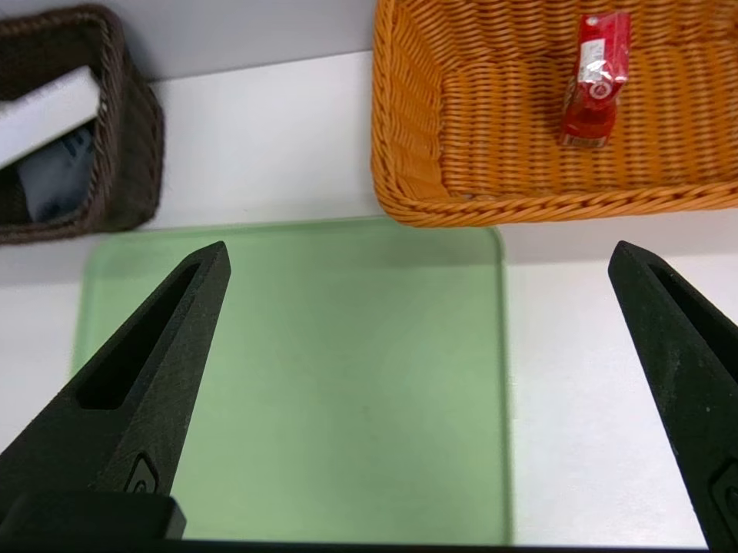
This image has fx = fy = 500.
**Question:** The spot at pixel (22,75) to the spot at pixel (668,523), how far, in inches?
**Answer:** 25.8 inches

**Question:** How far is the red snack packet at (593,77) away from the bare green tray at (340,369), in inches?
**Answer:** 10.6 inches

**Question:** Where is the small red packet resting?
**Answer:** The small red packet is in the orange-brown wicker basket.

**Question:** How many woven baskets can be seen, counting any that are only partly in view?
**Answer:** There are two woven baskets in view.

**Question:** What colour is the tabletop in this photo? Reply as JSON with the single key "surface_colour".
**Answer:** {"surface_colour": "white"}

